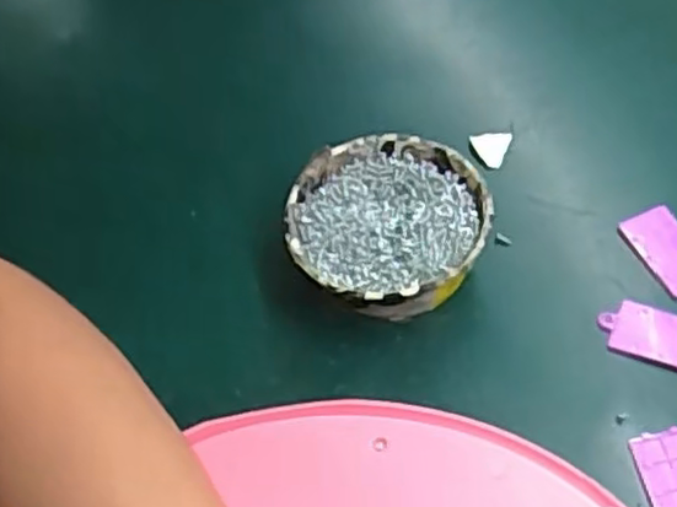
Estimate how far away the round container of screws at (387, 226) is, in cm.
49.4
